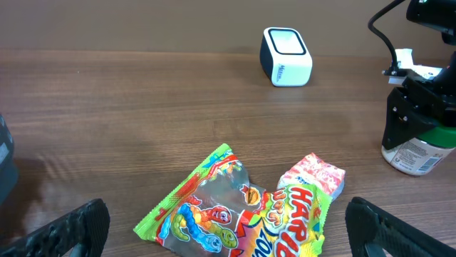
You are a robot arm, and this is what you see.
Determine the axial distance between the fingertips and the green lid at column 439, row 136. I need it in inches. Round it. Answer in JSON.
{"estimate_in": 7}
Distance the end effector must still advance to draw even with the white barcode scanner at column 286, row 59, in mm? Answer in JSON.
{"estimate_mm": 410}
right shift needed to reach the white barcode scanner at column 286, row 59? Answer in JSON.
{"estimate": true}
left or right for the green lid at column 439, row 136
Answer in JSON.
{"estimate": "right"}
